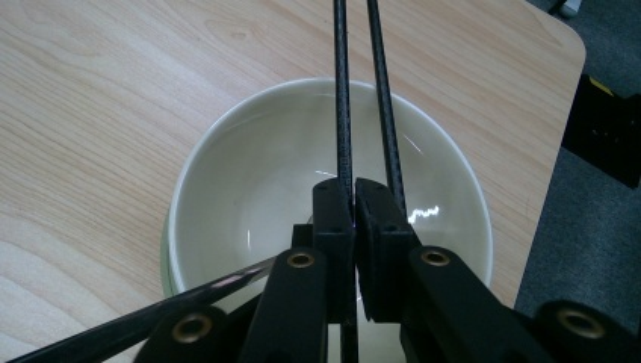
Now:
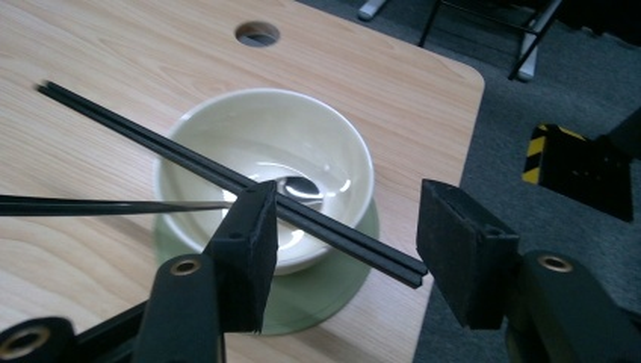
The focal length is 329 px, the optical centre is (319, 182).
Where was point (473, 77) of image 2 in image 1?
[573, 45]
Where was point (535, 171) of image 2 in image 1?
hidden
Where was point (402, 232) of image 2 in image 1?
hidden
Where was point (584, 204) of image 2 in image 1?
[593, 167]
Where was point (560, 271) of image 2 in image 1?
on the gripper
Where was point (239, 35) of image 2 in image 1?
out of view
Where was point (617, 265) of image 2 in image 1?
[609, 230]
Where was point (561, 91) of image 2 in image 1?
[603, 34]
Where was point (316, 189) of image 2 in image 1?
hidden
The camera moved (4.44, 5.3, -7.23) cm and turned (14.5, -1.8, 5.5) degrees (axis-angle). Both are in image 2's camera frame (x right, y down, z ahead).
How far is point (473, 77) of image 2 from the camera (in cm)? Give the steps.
In image 1: (573, 45)
Lens distortion: small
Corrected for the turn = (573, 45) rotated by (-14.5, 1.8, -5.5) degrees = (560, 111)
Parallax in x = 560 - 473 = 87 px
Pixels from centre = 560 - 319 = 241 px
Depth = (focal length · move right - pixels from centre · move ahead) / parallax = (329 · 4.44 - 241 · (-7.23)) / 87 = (1460.76 - (-1742.43)) / 87 = 3203.19 / 87 = 36.8 cm
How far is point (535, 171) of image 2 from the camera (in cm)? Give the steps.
In image 1: hidden, so can't triangulate
Depth by eye ≈ 118.3 cm
